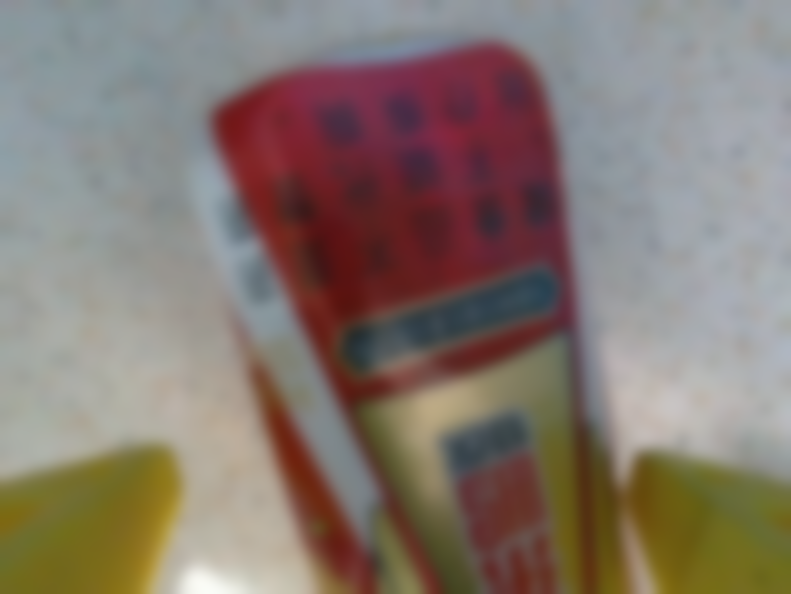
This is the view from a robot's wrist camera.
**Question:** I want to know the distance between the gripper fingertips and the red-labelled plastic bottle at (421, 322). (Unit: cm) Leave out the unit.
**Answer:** 3.7

